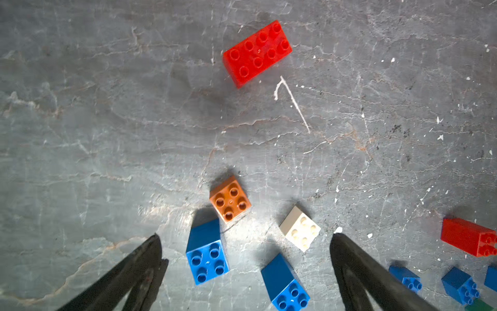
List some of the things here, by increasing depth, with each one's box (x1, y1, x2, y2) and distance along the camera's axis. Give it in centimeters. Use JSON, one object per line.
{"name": "blue toy brick", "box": [186, 218, 229, 285], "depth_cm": 15.6}
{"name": "red toy brick", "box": [223, 20, 292, 88], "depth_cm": 16.8}
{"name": "blue toy brick", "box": [261, 254, 310, 311], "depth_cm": 17.3}
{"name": "orange toy brick", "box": [210, 176, 251, 223], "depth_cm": 17.4}
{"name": "white toy brick", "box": [280, 206, 321, 252], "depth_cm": 19.2}

